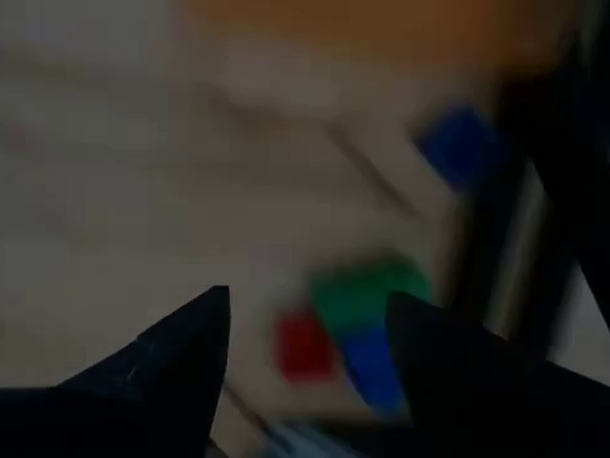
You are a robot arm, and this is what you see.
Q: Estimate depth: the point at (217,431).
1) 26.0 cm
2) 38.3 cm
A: 1)
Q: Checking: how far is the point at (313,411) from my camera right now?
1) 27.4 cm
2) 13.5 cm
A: 1)
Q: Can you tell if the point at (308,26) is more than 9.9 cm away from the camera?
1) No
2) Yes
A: 2)
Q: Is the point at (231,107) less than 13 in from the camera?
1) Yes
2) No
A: 1)
